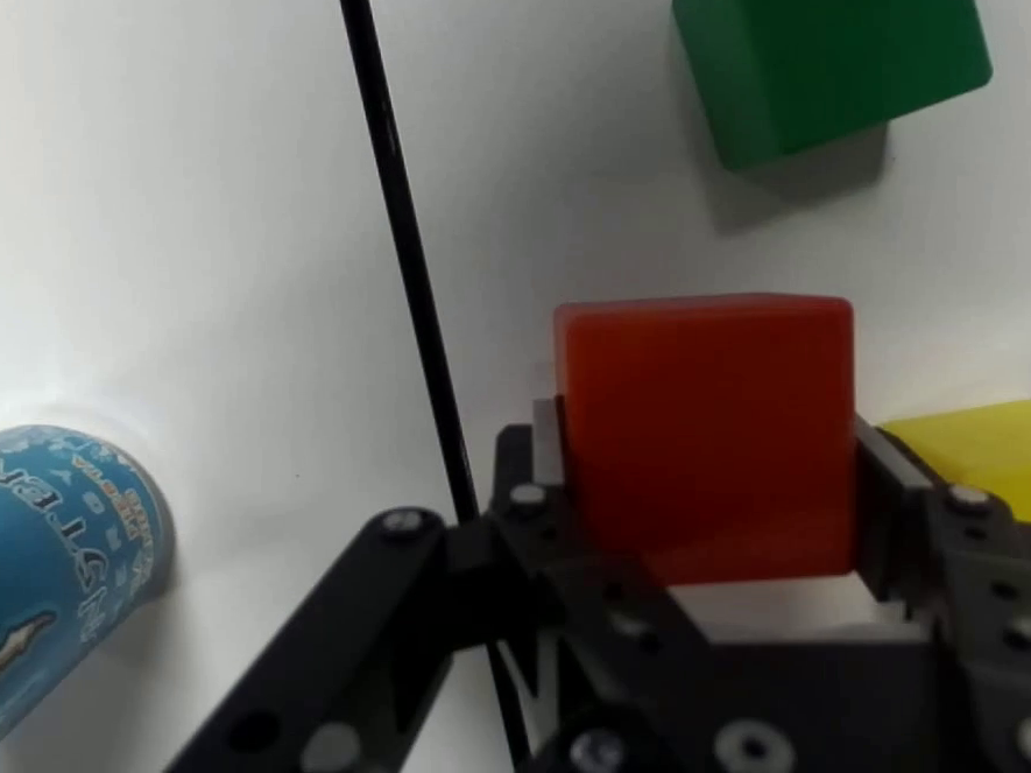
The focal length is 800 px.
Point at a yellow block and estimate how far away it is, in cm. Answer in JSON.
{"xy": [1025, 448], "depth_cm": 19.9}
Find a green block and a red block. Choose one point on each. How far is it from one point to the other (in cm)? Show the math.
Green block: pixel (828, 25), depth: about 17.0 cm
Red block: pixel (704, 380), depth: about 14.3 cm
Gap in the image plane: about 8.1 cm
Depth gap = 17.0 - 14.3 = 2.7 cm
Distance = sqrt(gap in the image plane^2 + depth gap^2) = sqrt(8.1^2 + 2.7^2) = 8.5 cm
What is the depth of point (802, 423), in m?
0.144
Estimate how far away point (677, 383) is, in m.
0.143
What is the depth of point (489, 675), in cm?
24.8
